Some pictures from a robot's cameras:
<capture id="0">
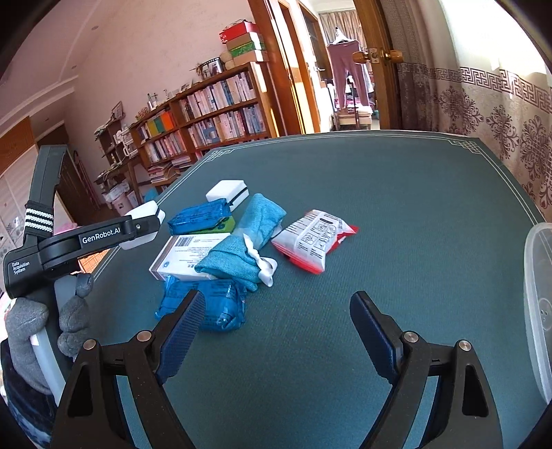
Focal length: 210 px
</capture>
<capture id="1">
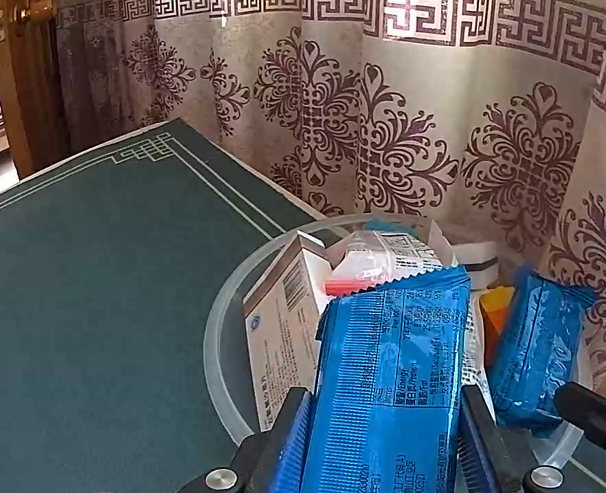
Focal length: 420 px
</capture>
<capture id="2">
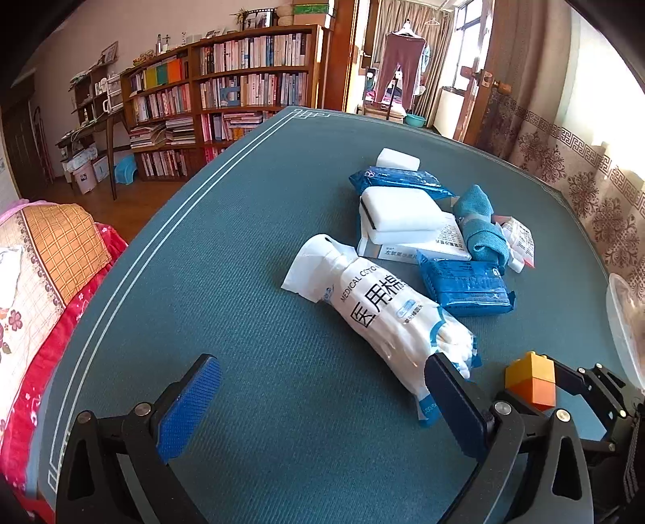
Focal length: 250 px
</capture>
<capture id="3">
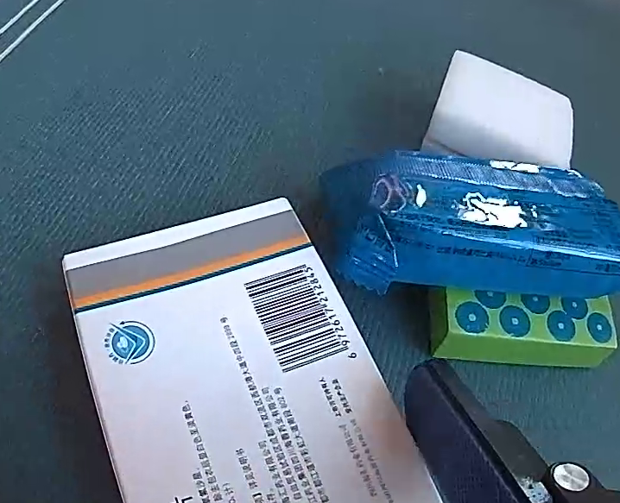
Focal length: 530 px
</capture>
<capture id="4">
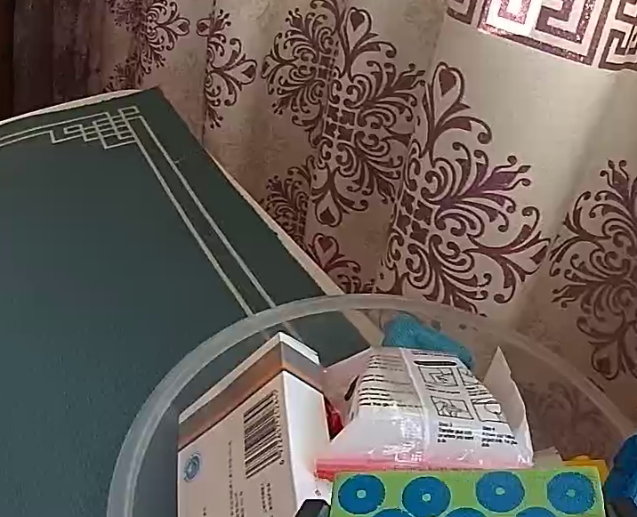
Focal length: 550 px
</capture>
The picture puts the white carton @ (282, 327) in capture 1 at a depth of 8.4 inches.
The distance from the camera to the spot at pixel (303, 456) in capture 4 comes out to 5.9 inches.
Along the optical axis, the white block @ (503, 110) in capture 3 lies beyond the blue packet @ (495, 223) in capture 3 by 1.7 inches.
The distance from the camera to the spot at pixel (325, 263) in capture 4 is 15.9 inches.
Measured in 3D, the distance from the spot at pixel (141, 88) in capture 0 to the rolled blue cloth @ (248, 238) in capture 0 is 98.6 inches.
